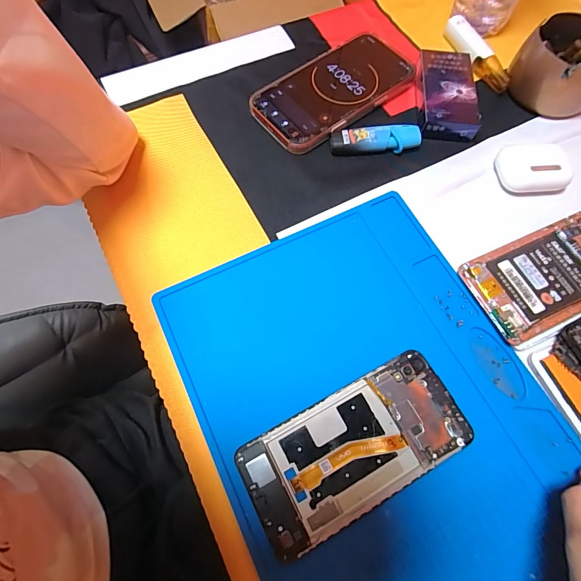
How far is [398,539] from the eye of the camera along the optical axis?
0.216 m

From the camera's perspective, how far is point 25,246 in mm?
1091

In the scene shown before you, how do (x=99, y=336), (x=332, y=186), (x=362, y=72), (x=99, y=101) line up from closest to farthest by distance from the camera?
1. (x=99, y=101)
2. (x=332, y=186)
3. (x=362, y=72)
4. (x=99, y=336)

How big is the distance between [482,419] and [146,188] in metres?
0.329

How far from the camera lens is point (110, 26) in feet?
2.578

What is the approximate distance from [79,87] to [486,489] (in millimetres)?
372

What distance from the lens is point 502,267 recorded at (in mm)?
278

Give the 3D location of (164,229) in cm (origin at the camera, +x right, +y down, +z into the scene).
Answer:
(-10.9, -5.2, 29.1)

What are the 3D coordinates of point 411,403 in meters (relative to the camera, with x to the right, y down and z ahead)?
(0.083, 0.078, 0.239)

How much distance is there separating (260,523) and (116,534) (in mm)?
250

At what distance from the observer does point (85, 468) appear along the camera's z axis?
1.221 ft

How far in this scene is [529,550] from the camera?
218mm

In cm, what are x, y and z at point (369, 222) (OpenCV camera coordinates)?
(6.7, -5.9, 29.6)

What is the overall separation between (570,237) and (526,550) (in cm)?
23.2

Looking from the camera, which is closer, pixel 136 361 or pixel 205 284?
pixel 205 284

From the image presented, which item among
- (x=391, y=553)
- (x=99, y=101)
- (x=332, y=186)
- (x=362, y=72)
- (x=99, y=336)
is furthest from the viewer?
(x=99, y=336)

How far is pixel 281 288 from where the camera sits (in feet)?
0.921

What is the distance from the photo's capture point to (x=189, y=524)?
39.9 centimetres

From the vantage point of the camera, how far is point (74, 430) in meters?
0.397

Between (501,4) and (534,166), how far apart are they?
0.232 meters

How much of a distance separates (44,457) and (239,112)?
0.428 metres

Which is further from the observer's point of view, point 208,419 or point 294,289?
point 294,289

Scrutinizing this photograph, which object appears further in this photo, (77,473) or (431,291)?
(77,473)
